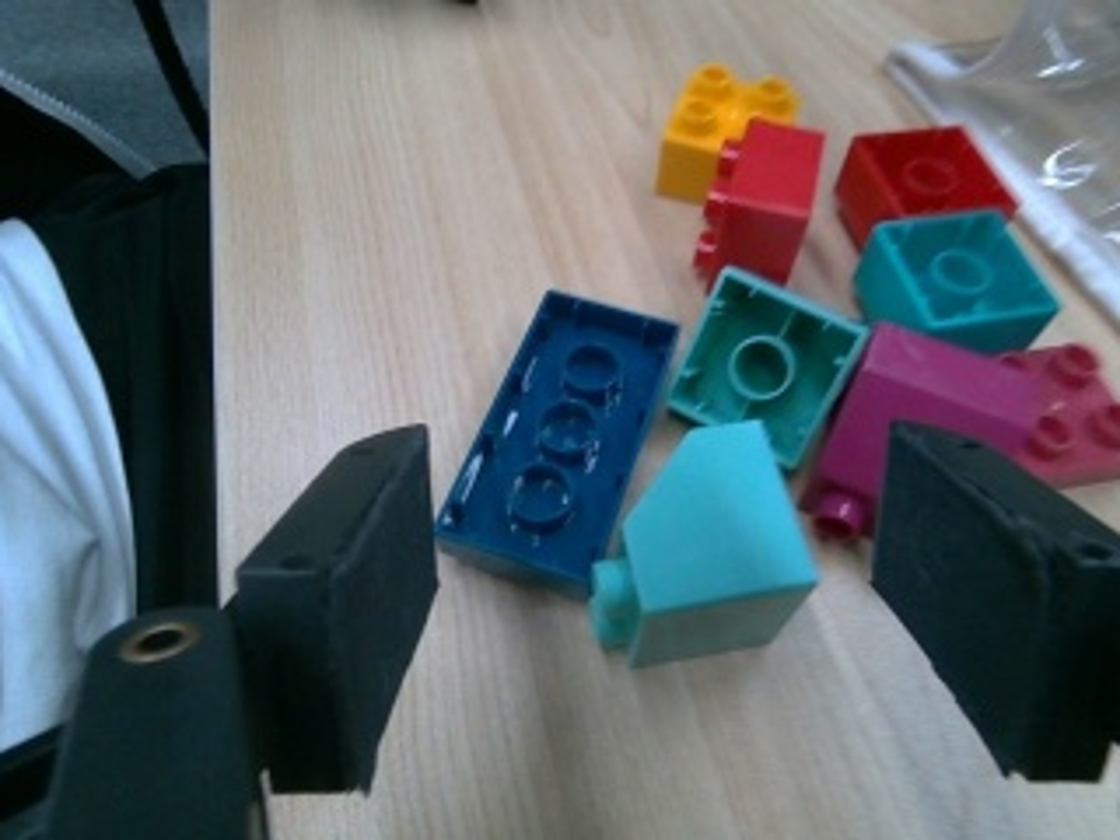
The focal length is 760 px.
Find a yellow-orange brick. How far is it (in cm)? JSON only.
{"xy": [712, 120], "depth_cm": 19.5}
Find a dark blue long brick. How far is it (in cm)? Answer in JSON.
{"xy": [561, 435], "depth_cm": 15.9}
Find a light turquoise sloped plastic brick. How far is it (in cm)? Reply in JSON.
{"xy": [712, 540], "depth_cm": 12.3}
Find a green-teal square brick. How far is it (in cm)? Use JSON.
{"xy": [764, 369], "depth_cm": 16.7}
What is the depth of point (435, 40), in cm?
25.0
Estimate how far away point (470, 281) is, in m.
0.193
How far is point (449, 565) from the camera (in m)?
0.152
